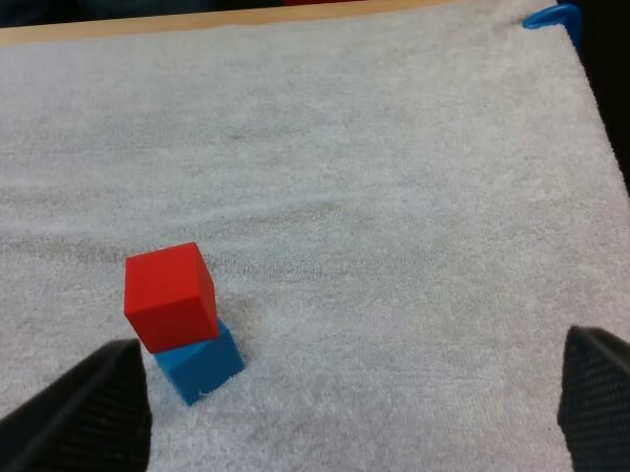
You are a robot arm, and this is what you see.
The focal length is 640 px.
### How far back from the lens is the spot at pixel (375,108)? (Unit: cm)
~53.1 centimeters

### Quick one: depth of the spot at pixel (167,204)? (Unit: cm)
~47.9 centimeters

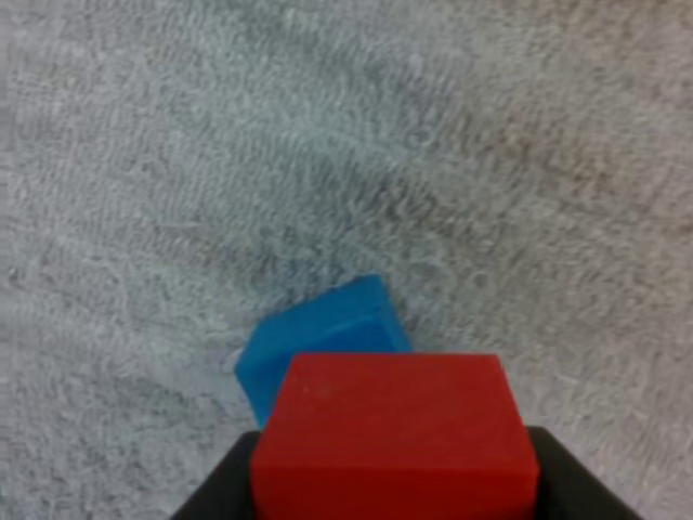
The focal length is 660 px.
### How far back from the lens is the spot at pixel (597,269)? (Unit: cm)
~18.9 centimeters

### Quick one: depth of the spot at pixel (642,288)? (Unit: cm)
~19.1 centimeters

